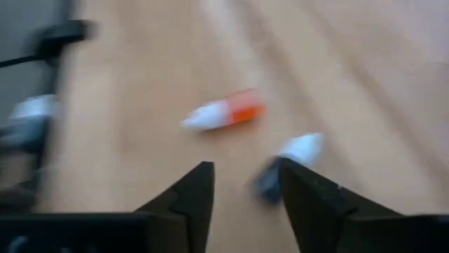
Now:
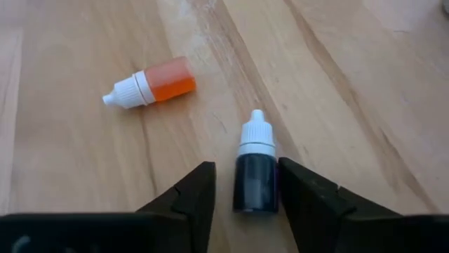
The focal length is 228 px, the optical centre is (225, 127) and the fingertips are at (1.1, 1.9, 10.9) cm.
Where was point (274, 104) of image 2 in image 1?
[329, 128]
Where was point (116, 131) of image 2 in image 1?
[194, 148]
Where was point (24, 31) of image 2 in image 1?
[115, 70]
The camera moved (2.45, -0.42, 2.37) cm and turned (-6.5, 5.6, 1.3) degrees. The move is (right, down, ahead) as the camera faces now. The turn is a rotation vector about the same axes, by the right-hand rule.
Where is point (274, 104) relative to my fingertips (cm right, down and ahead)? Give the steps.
Same point in image 1: (329, 128)
Lens distortion: small
Corrected for the turn = (329, 128) rotated by (6.5, -5.6, -1.3) degrees = (303, 100)
Disparity in x = 303 − 274 = 29 px
Pixels from centre = 303 − 225 = 78 px
Depth = (focal length × move right − pixels from centre × move ahead) / disparity = (228 × 2.45 − 78 × 2.37) / 29 = (558.6 − 184.86) / 29 = 373.74 / 29 = 12.9 cm
Right of the camera = (x − centre x) × depth / focal length = (274 − 225) × 12.9 / 228 = 2.8 cm
Down from the camera = (y − centre y) × depth / focal length = (104 − 127) × 12.9 / 228 = -1.3 cm
From the fingertips = (right, down, depth) − fingertips = (2.8, -1.3, 12.9) − (1.1, 1.9, 10.9) = (1.7, -3.2, 2.0) cm
Between the fingers? no
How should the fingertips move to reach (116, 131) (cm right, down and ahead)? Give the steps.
Same point in image 1: (194, 148)
Lens distortion: small
Corrected for the turn = (194, 148) rotated by (6.5, -5.6, -1.3) degrees = (171, 123)
Disparity in x = 171 − 116 = 55 px
Pixels from centre = 171 − 225 = -54 px
Depth = (focal length × move right − pixels from centre × move ahead) / disparity = (228 × 2.45 − (-54) × 2.37) / 55 = (558.6 − (-127.98)) / 55 = 686.58 / 55 = 12.5 cm
Right of the camera = (x − centre x) × depth / focal length = (116 − 225) × 12.5 / 228 = -6.0 cm
Down from the camera = (y − centre y) × depth / focal length = (131 − 127) × 12.5 / 228 = 0.2 cm
From the fingertips = (right, down, depth) − fingertips = (-6.0, 0.2, 12.5) − (1.1, 1.9, 10.9) = (-7.1, -1.7, 1.6) cm
Between the fingers? no
